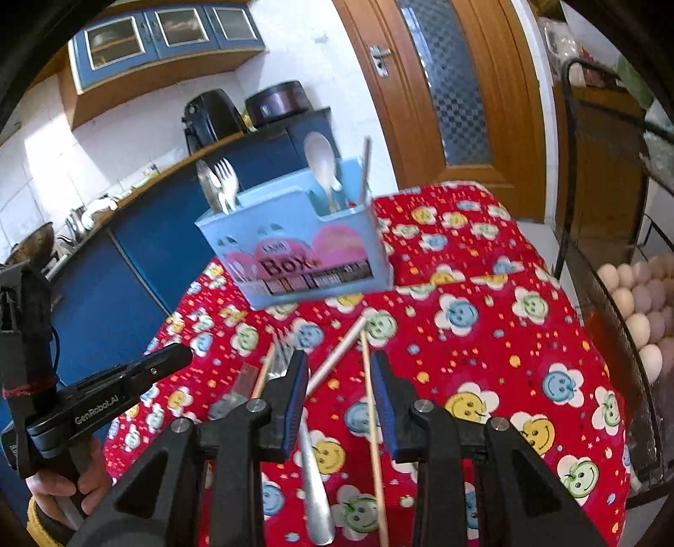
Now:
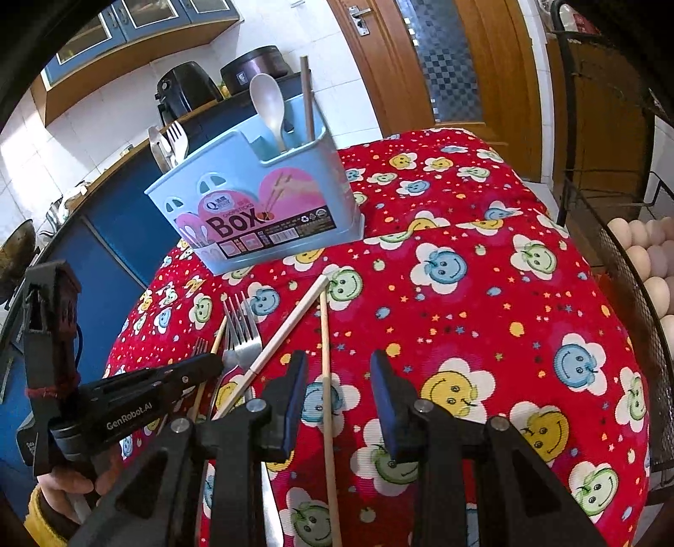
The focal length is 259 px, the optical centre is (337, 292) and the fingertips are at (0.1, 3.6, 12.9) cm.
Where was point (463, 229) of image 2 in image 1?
[476, 284]
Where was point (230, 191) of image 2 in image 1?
[287, 239]
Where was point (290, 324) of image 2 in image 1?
[337, 356]
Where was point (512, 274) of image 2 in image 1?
[512, 320]
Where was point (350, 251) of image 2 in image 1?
[386, 298]
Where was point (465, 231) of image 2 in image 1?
[478, 285]
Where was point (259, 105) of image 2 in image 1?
[313, 164]
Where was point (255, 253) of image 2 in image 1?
[299, 292]
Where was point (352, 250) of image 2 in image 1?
[387, 298]
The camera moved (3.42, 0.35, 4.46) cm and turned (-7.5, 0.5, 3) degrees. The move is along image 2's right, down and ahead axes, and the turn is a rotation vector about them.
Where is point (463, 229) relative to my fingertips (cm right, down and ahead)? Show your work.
Match in image 1: (476, 284)
Lens distortion: too large to triangulate
Depth by eye: about 17.4 cm
Right of the camera: about 9.4 cm
Down from the camera: about -4.7 cm
From the fingertips = (right, down, depth) - fingertips = (9.4, -4.7, 17.4) - (0.1, 3.6, 12.9) = (9.3, -8.3, 4.5) cm
Would closing now pinch that exact spot? no
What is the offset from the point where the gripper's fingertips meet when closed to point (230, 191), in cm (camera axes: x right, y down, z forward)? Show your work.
Match in image 1: (287, 239)
Lens distortion: too large to triangulate
Depth by eye: about 18.7 cm
Right of the camera: about -8.7 cm
Down from the camera: about -8.2 cm
From the fingertips = (right, down, depth) - fingertips = (-8.7, -8.2, 18.7) - (0.1, 3.6, 12.9) = (-8.8, -11.8, 5.8) cm
Would closing now pinch that exact spot? no
